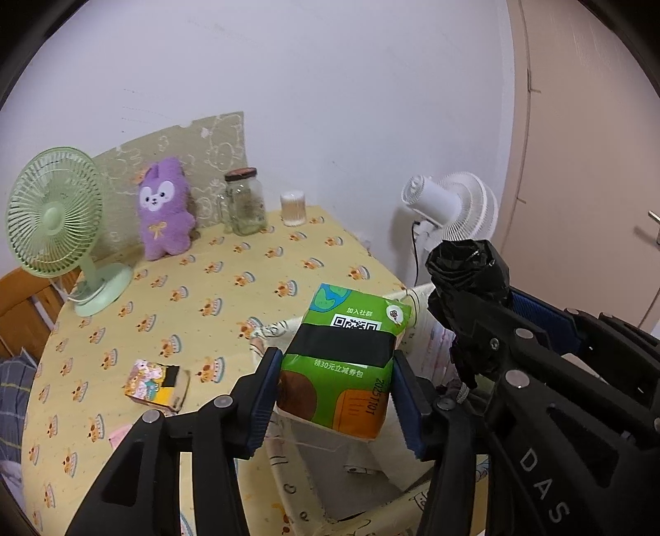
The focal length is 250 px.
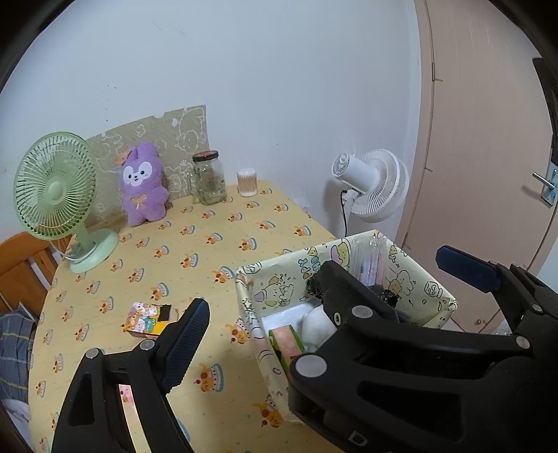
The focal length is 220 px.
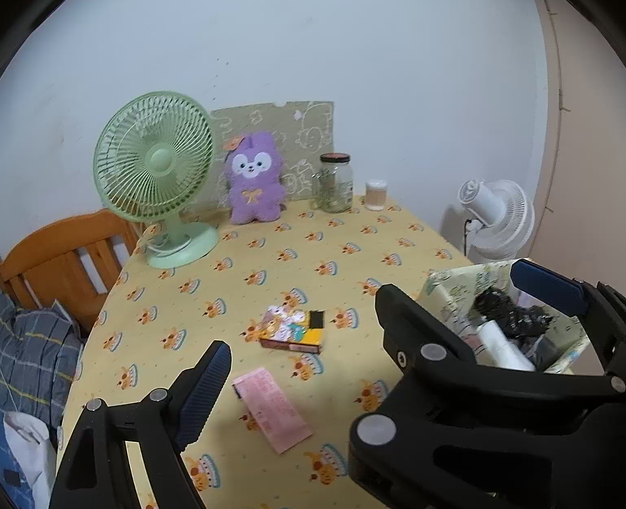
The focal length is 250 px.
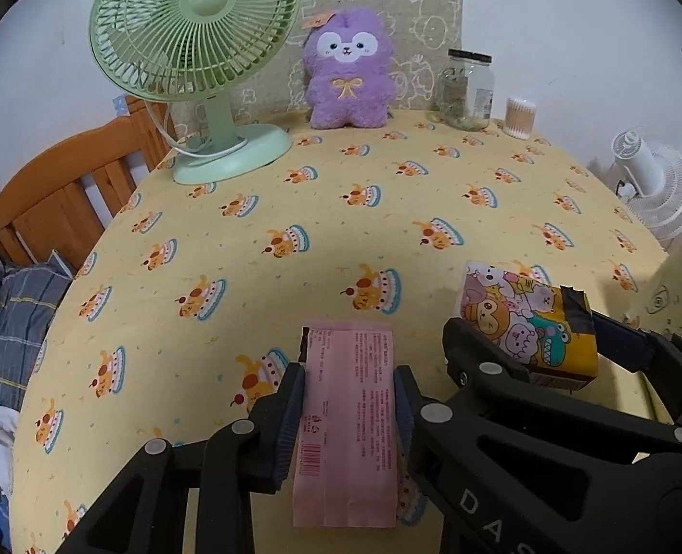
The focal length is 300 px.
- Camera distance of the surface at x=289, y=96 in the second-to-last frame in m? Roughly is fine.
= 0.55
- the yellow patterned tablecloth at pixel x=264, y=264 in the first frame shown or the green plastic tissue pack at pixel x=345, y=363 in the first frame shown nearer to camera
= green plastic tissue pack
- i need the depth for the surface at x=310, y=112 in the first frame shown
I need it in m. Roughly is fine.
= 0.53
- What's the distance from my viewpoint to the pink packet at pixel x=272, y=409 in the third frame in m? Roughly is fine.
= 0.20
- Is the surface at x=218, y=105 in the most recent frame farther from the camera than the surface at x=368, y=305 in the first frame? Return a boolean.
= true
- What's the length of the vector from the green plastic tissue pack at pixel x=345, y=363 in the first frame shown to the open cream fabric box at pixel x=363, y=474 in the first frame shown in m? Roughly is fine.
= 0.14
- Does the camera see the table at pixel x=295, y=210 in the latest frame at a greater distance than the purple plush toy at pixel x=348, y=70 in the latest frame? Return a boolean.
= false
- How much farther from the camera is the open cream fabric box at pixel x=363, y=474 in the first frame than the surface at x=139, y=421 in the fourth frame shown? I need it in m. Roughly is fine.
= 0.04
